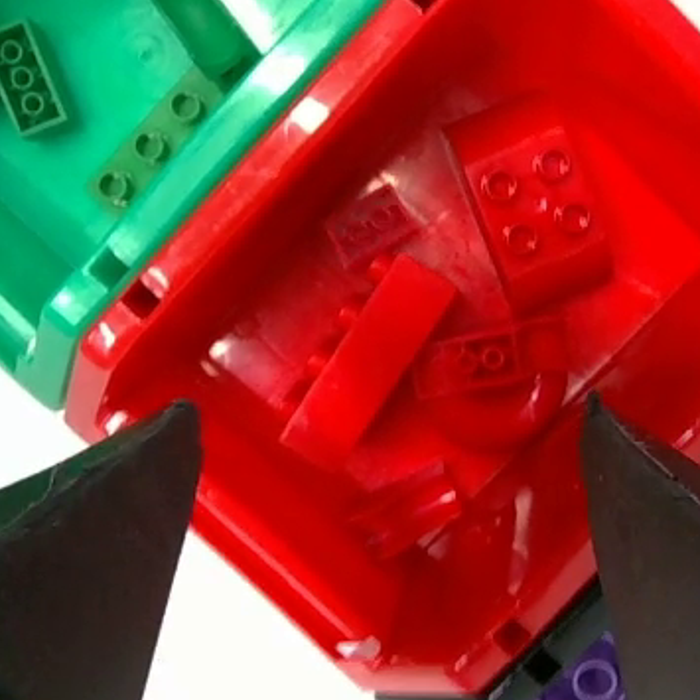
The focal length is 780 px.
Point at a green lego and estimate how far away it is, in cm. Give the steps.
Location: (14, 54)
Edge pixels: (4, 28), (45, 130)
Span in pixels = sqrt((45 - 4)^2 + (130 - 28)^2) = 110 px
Real span: about 3.1 cm
Distance = focal length * real span / span in pixels = 780 * 3.1 / 110 = 22.0 cm
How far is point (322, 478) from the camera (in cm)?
24.3
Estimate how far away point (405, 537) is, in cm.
24.5
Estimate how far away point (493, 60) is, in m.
0.229
